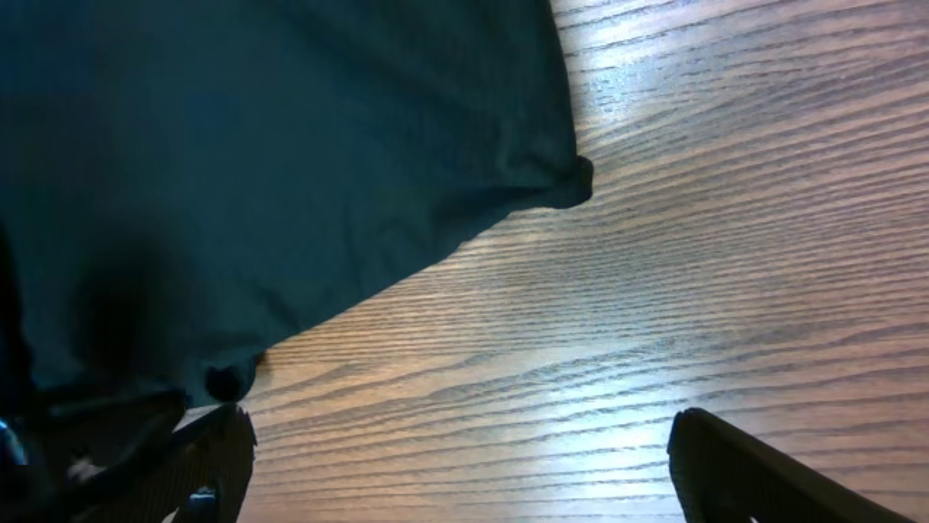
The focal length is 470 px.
Q1. How far does the black fabric seen at [266, 150] sit from the gripper fingertips (centimeters)?
A1. 18.9 cm

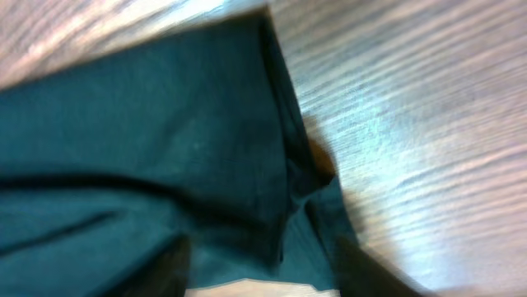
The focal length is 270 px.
Q2. How far does the garment seen at [156, 157] sit from the gripper fingertips (centimeters)?
A2. 9.6 cm

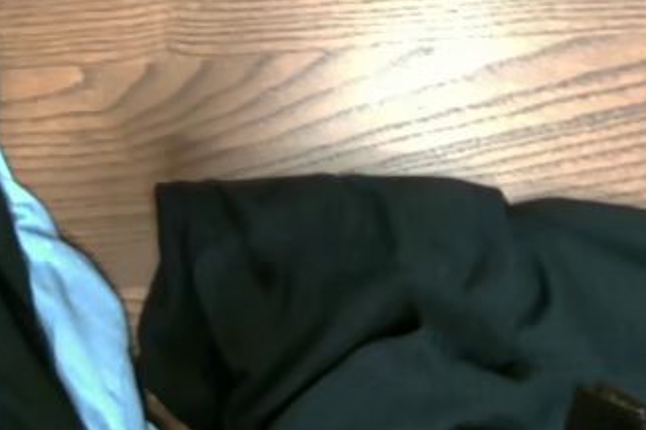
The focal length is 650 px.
Q3. How far does the black fabric seen at [385, 320] sit from the gripper fingertips (centimeters)?
A3. 26.7 cm

